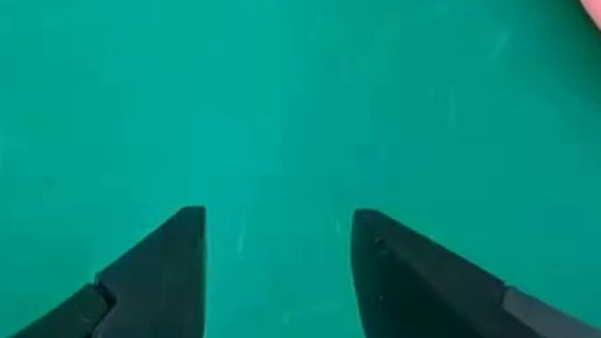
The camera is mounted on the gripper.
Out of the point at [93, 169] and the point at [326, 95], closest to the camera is the point at [93, 169].
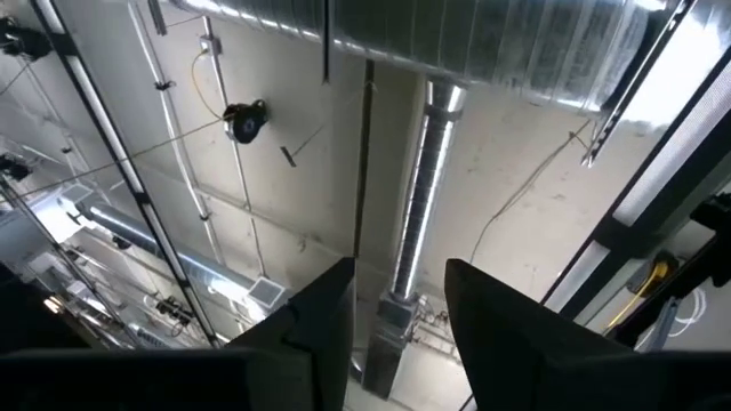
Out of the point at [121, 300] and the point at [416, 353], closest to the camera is the point at [416, 353].
